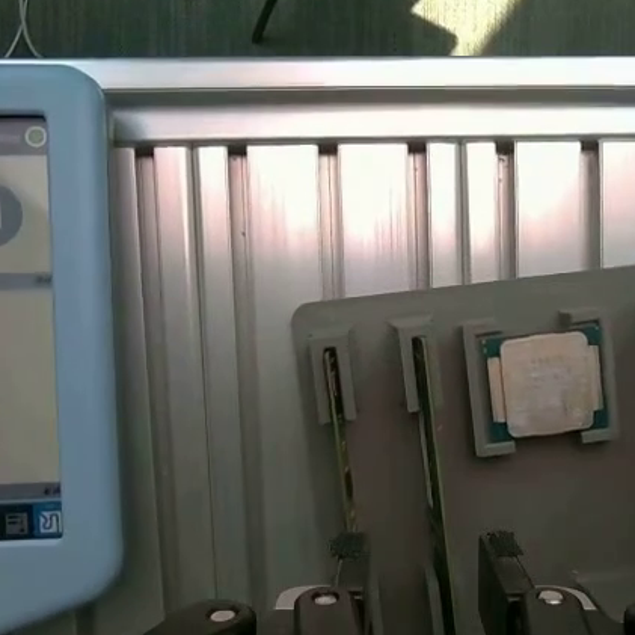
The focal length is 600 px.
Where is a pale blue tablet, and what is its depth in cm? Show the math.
Position in the image: (15, 447)
Endpoints: (18, 65), (18, 626)
Span in the image = 626 - 65 = 561 px
True span: about 21.5 cm
Distance = focal length * true span / span in the image = 600 * 21.5 / 561 = 23.0 cm
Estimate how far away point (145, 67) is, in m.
0.254
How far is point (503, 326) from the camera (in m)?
0.263
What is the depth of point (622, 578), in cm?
27.6
